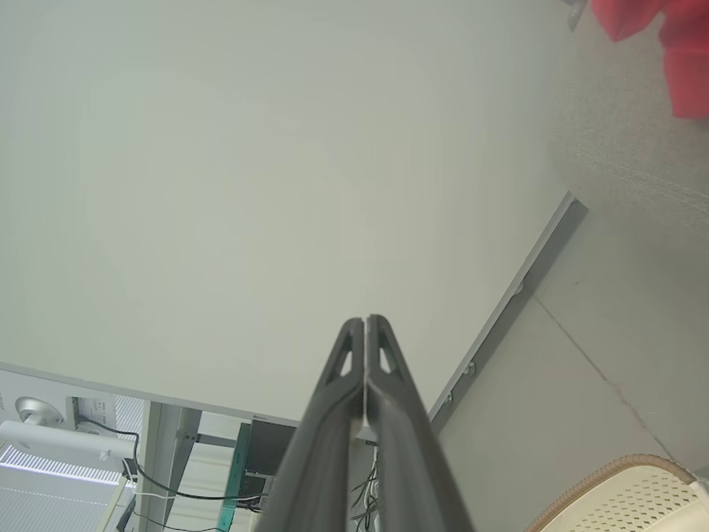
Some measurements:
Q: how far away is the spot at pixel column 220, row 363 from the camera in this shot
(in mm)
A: around 760 mm
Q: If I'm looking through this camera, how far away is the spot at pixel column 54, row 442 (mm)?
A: around 971 mm
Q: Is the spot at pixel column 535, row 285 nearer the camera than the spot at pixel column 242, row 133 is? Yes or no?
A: no
